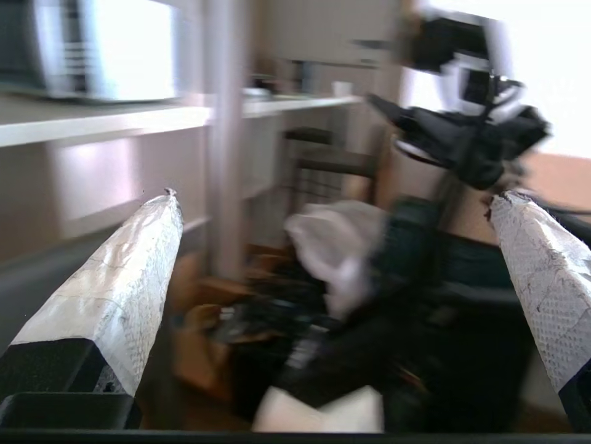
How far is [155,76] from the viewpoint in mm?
1171

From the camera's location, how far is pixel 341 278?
3.523ft

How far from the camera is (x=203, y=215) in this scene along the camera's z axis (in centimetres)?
144.9

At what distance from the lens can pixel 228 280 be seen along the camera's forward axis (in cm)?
146.9

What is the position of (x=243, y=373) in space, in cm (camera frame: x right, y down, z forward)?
(-14.4, 42.1, 110.4)

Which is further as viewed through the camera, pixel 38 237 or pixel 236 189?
pixel 236 189

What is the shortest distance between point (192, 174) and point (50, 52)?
53.2 centimetres

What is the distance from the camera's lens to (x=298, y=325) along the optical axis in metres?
1.12

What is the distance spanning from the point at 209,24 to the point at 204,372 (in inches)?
41.63

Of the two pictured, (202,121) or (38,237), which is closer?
(38,237)

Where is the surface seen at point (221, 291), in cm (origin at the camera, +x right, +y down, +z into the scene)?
(-25.4, 24.3, 138.8)

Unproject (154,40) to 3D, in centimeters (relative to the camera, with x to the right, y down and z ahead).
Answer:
(-40.2, -51.7, 114.3)

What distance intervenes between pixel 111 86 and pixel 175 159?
1.317ft

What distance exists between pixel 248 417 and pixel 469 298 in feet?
2.32

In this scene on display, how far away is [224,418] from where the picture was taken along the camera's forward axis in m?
1.09

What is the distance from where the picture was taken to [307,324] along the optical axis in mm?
1115

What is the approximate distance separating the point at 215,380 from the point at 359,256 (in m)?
0.53

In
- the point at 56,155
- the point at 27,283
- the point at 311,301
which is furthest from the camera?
the point at 311,301

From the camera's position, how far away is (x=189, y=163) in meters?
1.39

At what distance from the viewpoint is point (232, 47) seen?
124.1 centimetres

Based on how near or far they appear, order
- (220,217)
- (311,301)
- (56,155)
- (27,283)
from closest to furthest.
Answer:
(27,283), (56,155), (311,301), (220,217)

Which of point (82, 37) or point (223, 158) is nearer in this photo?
point (82, 37)

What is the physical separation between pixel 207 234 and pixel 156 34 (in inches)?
26.39
